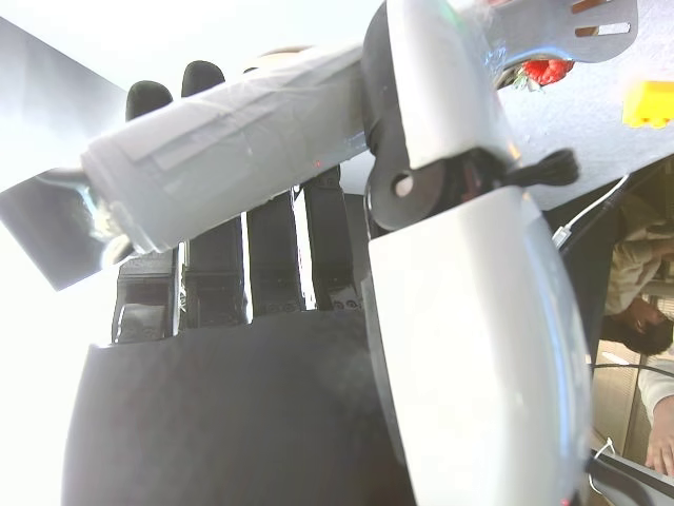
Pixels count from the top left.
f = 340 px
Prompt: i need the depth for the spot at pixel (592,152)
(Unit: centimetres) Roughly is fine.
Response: About 36 cm.

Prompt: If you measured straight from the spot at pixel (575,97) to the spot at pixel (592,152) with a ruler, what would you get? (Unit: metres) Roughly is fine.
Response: About 0.13 m.

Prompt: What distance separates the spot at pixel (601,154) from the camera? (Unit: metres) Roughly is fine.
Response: About 0.36 m.

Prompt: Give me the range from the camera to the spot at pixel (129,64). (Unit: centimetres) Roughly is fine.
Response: About 31 cm.

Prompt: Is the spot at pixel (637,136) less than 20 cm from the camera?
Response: No.

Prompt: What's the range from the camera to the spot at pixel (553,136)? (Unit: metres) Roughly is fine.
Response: About 0.34 m.

